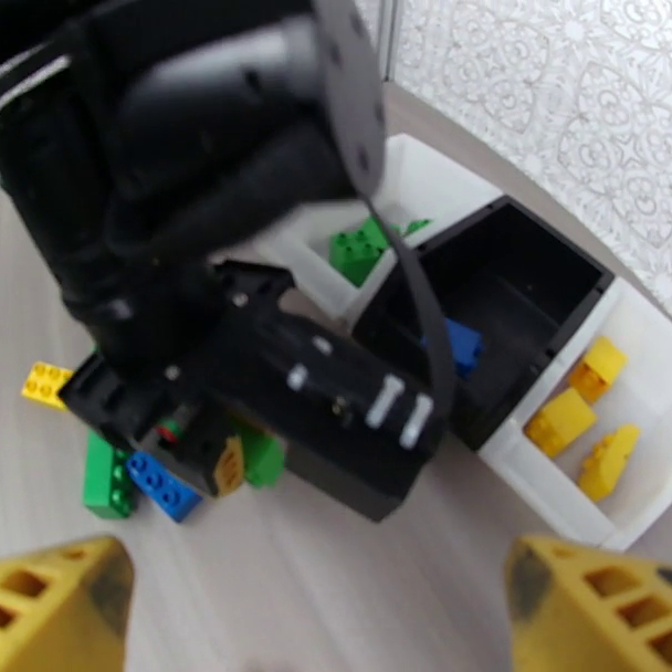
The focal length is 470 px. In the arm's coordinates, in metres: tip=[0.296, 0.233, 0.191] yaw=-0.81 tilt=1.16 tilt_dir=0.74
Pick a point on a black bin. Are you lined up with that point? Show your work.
Black bin: pixel (507, 276)
Where the gripper would land if lowered vertically: (317, 622)
Error right in the picture ≈ 0.172 m
Error up in the picture ≈ 0.275 m
Picture right, in the arm's axes = (cos(yaw), sin(yaw)) = (cos(-0.81), sin(-0.81)) = (0.689, -0.724)
Picture up, in the arm's axes = (-sin(yaw), cos(yaw)) = (0.724, 0.689)
Move = error right · picture right + error up · picture up = 0.172 · (0.689, -0.724) + 0.275 · (0.724, 0.689) = (0.318, 0.065) m
New position = tip + move = (0.296, 0.233) + (0.318, 0.065) = (0.614, 0.298) m
Length of the move = √(0.318² + 0.065²) = 0.325 m
Lined up (within 0.02 m)? 0.325 ≥ 0.02, so no
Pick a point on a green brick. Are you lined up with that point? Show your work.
Green brick: pixel (108, 489)
Where the gripper would land if lowered vertically: (317, 622)
Error right in the picture ≈ -0.127 m
Error up in the picture ≈ 0.067 m
Picture right, in the arm's axes = (cos(yaw), sin(yaw)) = (cos(-0.81), sin(-0.81)) = (0.689, -0.724)
Picture up, in the arm's axes = (-sin(yaw), cos(yaw)) = (0.724, 0.689)
Move = error right · picture right + error up · picture up = -0.127 · (0.689, -0.724) + 0.067 · (0.724, 0.689) = (-0.039, 0.138) m
New position = tip + move = (0.296, 0.233) + (-0.039, 0.138) = (0.257, 0.371) m
Length of the move = √((-0.039)² + 0.138²) = 0.143 m
Lined up (within 0.02 m)? 0.143 ≥ 0.02, so no
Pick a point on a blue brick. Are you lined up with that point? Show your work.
Blue brick: pixel (157, 484)
Where the gripper would land if lowered vertically: (317, 622)
Error right in the picture ≈ -0.098 m
Error up in the picture ≈ 0.077 m
Picture right, in the arm's axes = (cos(yaw), sin(yaw)) = (cos(-0.81), sin(-0.81)) = (0.689, -0.724)
Picture up, in the arm's axes = (-sin(yaw), cos(yaw)) = (0.724, 0.689)
Move = error right · picture right + error up · picture up = -0.098 · (0.689, -0.724) + 0.077 · (0.724, 0.689) = (-0.012, 0.124) m
New position = tip + move = (0.296, 0.233) + (-0.012, 0.124) = (0.284, 0.357) m
Length of the move = √((-0.012)² + 0.124²) = 0.125 m
Lined up (within 0.02 m)? 0.125 ≥ 0.02, so no
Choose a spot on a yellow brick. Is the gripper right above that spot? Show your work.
Yellow brick: pixel (46, 379)
Where the gripper would land if lowered vertically: (317, 622)
Error right in the picture ≈ -0.214 m
Error up in the picture ≈ 0.155 m
Picture right, in the arm's axes = (cos(yaw), sin(yaw)) = (cos(-0.81), sin(-0.81)) = (0.689, -0.724)
Picture up, in the arm's axes = (-sin(yaw), cos(yaw)) = (0.724, 0.689)
Move = error right · picture right + error up · picture up = -0.214 · (0.689, -0.724) + 0.155 · (0.724, 0.689) = (-0.035, 0.262) m
New position = tip + move = (0.296, 0.233) + (-0.035, 0.262) = (0.261, 0.495) m
Length of the move = √((-0.035)² + 0.262²) = 0.264 m
Lined up (within 0.02 m)? 0.264 ≥ 0.02, so no
